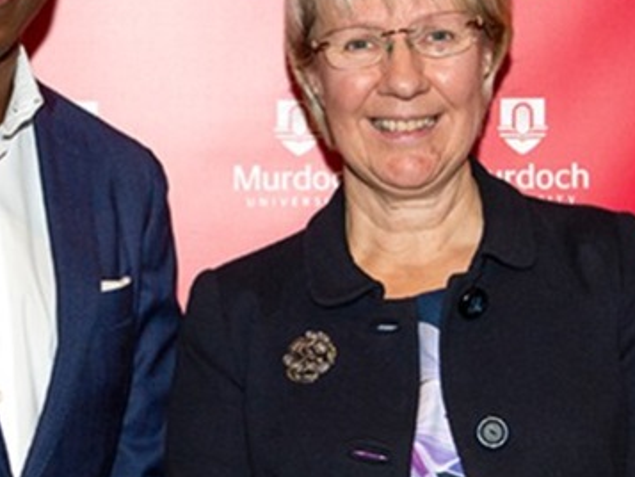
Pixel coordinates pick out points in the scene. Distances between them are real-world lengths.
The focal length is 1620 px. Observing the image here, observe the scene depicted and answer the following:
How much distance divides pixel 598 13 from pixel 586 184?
327mm

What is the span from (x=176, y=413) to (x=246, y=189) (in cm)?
91

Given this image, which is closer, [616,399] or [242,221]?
[616,399]

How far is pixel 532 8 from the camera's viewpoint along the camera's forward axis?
10.2 ft

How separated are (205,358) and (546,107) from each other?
1.13 m

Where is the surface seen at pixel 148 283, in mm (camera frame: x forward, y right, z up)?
(2474, -259, -70)

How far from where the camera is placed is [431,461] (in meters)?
2.14

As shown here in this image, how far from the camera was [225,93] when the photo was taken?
122 inches

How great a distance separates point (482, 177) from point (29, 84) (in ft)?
2.21

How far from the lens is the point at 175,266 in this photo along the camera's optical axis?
2574mm

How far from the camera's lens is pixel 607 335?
220cm

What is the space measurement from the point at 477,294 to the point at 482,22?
1.21 feet

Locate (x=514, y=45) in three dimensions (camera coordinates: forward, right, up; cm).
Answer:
(313, 38, 37)

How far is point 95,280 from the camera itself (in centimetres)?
231

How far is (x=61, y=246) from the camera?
2.30 m

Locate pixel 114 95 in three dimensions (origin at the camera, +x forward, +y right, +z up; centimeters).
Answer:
(309, -39, 28)

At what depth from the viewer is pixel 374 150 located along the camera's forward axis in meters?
2.22

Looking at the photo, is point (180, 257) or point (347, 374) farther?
point (180, 257)

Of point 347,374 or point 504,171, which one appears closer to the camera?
point 347,374

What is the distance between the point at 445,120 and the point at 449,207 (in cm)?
15

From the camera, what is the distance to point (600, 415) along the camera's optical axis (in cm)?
216
